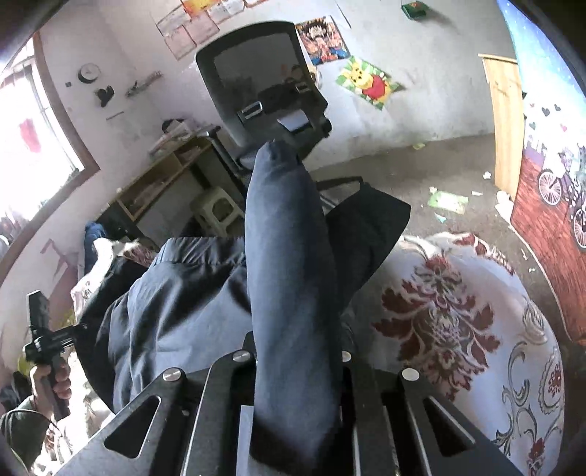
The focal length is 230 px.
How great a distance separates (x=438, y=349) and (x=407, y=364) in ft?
0.110

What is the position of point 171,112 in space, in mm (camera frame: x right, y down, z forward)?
(-979, -1174, 1401)

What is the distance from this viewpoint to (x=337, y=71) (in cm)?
113.0

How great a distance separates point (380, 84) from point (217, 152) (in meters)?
1.386

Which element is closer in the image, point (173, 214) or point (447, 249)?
point (447, 249)

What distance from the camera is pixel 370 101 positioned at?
124.2 centimetres

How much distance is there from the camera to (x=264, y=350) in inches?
2.80

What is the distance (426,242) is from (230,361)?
313 mm

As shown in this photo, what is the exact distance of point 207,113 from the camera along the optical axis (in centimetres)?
142.5

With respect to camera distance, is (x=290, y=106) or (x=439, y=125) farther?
(x=439, y=125)

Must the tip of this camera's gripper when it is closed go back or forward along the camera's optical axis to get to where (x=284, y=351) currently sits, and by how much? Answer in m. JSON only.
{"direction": "back", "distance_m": 0.061}

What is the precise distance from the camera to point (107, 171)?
1003 mm

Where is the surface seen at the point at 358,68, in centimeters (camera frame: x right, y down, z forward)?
(46.7, -125.9, 107.8)

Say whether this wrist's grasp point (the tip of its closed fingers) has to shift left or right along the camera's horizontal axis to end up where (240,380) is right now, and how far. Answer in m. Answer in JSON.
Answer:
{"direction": "left", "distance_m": 0.019}

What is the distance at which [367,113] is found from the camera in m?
1.315

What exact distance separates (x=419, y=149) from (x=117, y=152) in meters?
2.127

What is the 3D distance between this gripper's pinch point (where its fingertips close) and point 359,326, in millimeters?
120

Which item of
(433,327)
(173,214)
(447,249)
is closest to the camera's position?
(433,327)

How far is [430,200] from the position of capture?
957 mm

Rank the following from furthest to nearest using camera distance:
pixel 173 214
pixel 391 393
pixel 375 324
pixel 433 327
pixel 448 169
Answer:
1. pixel 173 214
2. pixel 448 169
3. pixel 375 324
4. pixel 433 327
5. pixel 391 393

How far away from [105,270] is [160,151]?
3.488 ft

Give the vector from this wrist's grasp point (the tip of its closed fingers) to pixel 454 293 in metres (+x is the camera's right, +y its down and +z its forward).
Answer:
(0.199, 0.011, 0.085)

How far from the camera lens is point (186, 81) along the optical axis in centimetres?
121.3

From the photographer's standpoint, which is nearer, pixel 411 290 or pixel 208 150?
pixel 411 290

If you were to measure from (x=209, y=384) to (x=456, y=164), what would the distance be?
62.23 inches

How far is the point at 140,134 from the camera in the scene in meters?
1.245

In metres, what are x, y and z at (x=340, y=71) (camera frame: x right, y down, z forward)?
(0.350, -1.244, 1.127)
